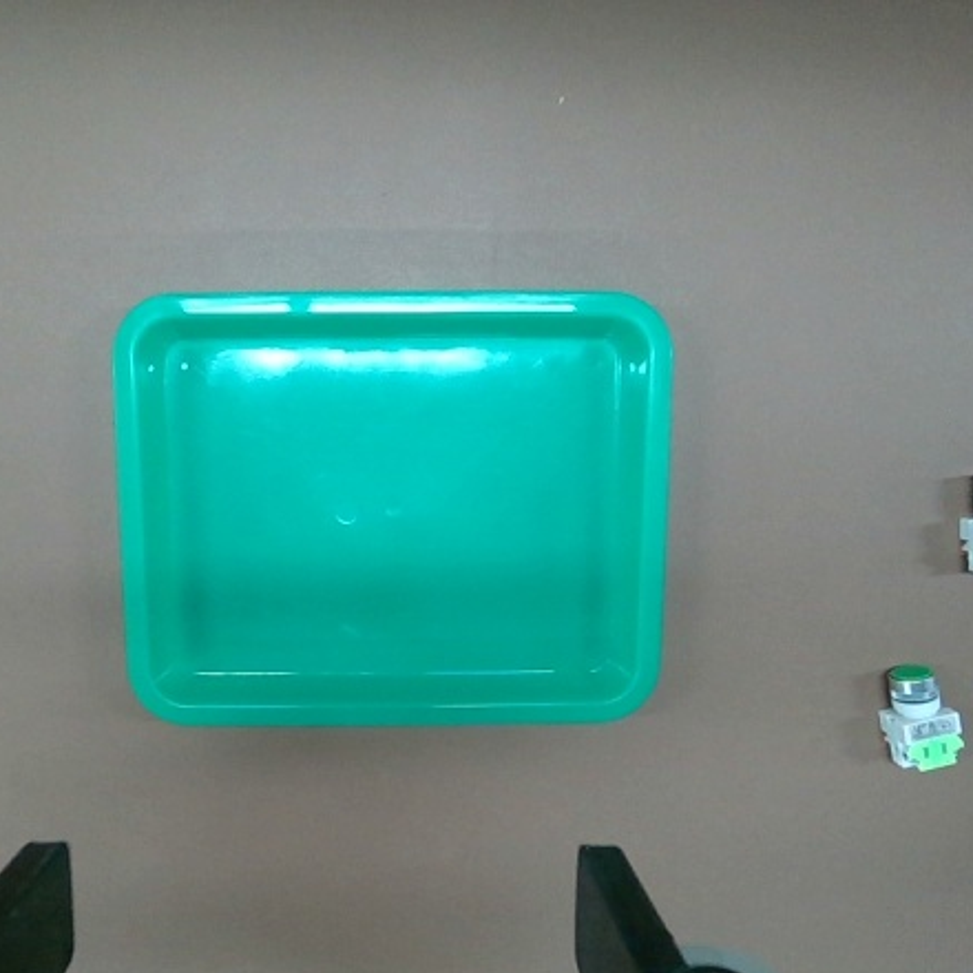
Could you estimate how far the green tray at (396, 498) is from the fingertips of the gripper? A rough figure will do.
About 39cm.

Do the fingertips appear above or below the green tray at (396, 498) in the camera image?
Below.

